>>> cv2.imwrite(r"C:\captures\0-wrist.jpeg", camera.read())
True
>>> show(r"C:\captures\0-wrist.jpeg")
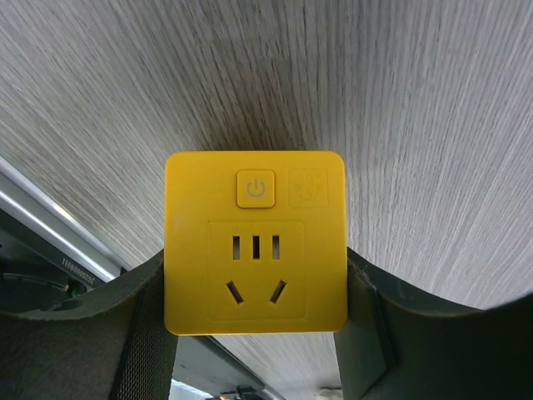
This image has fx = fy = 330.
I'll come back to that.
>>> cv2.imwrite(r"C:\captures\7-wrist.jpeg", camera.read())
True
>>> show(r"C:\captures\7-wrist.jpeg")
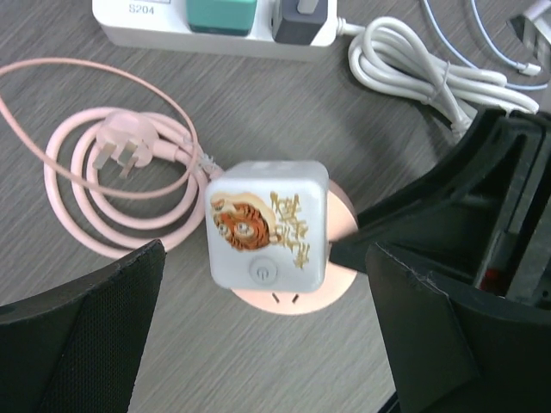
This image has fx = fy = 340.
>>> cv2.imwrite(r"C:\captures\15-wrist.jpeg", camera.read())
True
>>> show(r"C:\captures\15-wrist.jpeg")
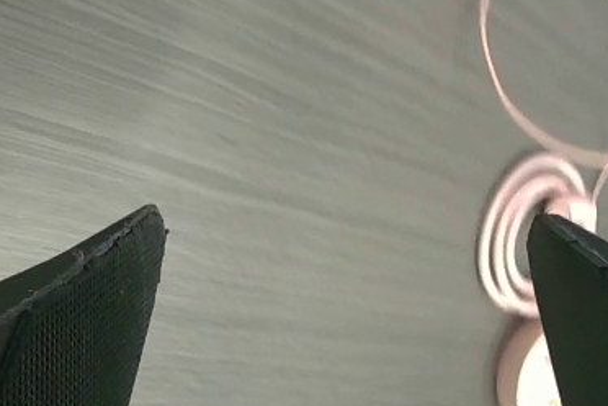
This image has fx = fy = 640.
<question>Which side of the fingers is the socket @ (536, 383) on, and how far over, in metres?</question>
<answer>right 0.126 m</answer>
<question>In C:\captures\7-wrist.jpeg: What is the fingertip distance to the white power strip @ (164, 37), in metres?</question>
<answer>about 0.167 m</answer>
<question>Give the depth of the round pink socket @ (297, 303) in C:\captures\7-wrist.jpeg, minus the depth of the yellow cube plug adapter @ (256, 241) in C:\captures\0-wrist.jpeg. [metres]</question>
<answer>0.122 m</answer>
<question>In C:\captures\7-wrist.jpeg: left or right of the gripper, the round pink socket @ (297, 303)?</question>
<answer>right</answer>
